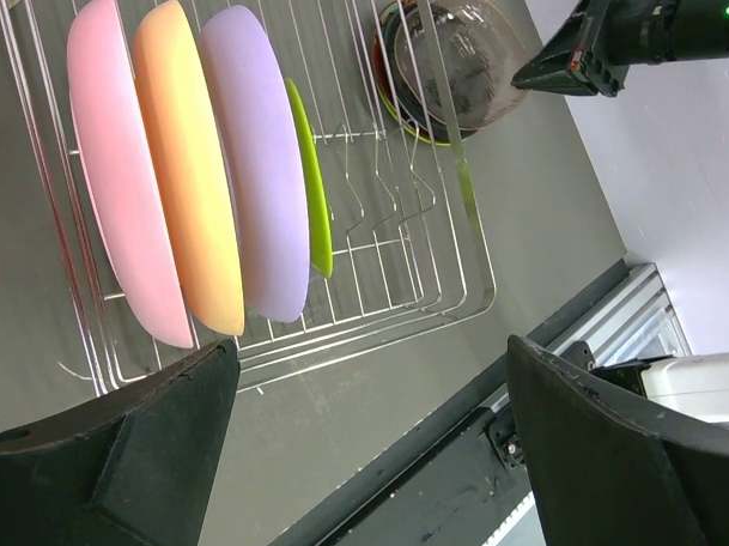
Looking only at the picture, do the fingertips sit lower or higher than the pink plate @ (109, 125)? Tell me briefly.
The fingertips are lower in the picture.
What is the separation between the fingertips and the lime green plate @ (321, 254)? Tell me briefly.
roughly 187 mm
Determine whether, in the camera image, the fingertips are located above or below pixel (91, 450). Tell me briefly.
In the camera image, the fingertips are above pixel (91, 450).
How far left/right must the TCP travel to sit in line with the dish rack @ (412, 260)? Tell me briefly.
Approximately 45 mm to the right.
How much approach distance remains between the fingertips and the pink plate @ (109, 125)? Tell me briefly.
90 mm ahead.
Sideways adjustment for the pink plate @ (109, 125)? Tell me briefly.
Just about 107 mm to the left.
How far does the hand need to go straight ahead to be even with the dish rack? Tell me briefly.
Approximately 263 mm.
